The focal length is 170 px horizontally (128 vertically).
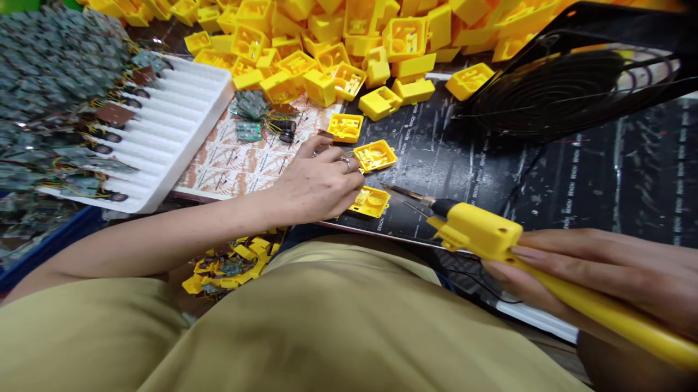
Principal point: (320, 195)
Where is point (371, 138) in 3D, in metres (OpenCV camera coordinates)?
(0.075, -0.111, 0.255)

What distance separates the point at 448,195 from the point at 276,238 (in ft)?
1.408

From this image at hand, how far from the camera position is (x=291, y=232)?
0.450 meters

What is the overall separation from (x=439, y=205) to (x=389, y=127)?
0.184 metres

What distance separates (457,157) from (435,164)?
3.0 cm

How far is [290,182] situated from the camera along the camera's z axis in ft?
0.533

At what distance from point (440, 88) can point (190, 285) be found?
78.6 cm

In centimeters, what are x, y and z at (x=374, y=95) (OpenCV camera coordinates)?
(7.6, -18.7, 24.5)

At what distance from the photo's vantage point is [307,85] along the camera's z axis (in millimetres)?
252

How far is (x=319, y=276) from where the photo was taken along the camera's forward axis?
185 mm

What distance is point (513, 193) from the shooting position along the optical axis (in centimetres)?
22.0

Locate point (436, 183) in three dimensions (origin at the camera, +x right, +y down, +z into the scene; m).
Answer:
(0.155, -0.020, 0.232)

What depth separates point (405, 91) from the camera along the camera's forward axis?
242 mm

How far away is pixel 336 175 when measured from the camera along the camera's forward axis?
0.154 m

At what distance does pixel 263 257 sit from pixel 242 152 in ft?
1.137

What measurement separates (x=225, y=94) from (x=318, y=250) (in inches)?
14.57

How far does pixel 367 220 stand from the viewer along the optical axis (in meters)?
0.234

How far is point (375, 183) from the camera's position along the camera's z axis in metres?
0.243
